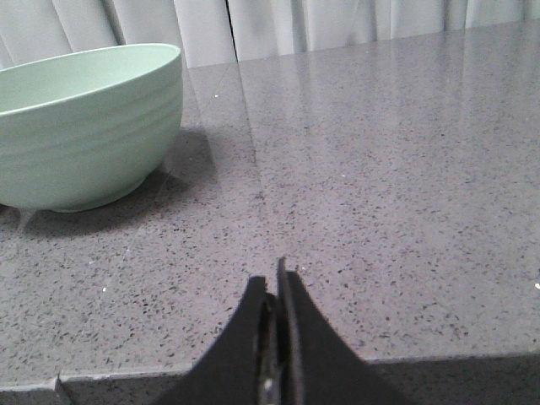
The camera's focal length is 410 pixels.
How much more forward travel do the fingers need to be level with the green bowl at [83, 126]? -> 15.5 cm
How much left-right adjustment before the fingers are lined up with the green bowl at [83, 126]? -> 11.6 cm left
